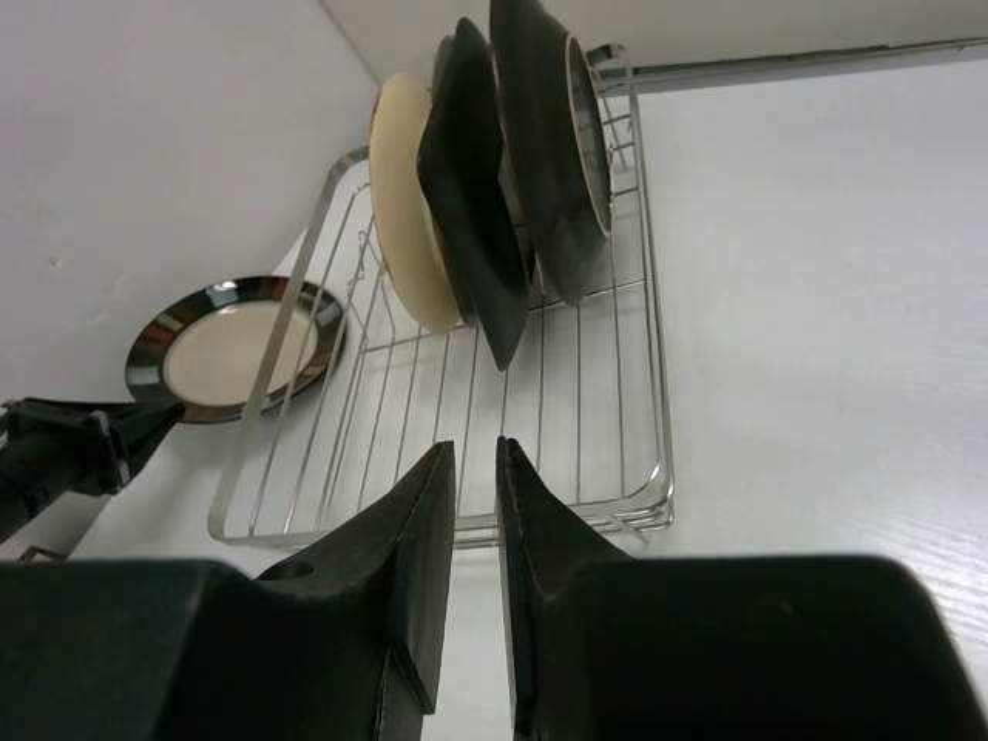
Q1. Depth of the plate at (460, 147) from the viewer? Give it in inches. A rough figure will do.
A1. 14 inches.

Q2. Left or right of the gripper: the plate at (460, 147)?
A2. Left.

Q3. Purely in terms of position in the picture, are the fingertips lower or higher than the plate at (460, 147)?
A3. Lower.

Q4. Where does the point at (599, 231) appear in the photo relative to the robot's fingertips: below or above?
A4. Above.

